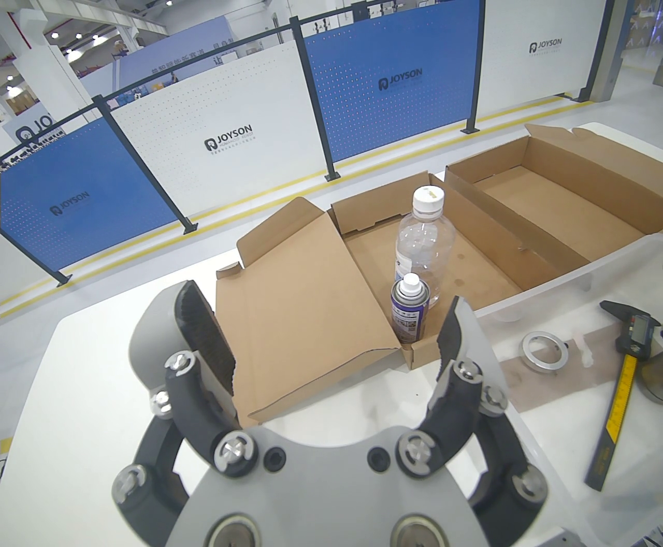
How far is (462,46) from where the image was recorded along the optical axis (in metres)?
1.869

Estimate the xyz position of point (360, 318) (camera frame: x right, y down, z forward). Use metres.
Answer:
(0.044, 0.044, 0.320)

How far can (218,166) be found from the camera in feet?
6.956

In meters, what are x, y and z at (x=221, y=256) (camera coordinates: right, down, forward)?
(-0.243, -0.064, 0.571)

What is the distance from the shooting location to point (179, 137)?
6.219ft

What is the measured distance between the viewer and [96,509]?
0.290 meters

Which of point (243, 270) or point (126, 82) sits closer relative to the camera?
point (243, 270)

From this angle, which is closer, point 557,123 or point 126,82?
point 126,82

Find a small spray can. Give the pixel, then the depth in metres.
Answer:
(408, 311), 0.285 metres

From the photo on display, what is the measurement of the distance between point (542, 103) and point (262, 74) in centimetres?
285.3

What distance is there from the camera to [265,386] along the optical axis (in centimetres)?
34.0

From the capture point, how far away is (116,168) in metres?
1.910

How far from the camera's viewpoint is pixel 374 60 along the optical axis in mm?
1849

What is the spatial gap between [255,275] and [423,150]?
246.9cm

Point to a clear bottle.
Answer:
(424, 242)

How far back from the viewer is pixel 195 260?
6.690 feet

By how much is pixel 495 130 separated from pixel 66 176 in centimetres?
377.0

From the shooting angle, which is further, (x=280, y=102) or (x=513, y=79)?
(x=513, y=79)

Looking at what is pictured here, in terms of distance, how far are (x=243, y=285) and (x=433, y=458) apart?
1.537 ft
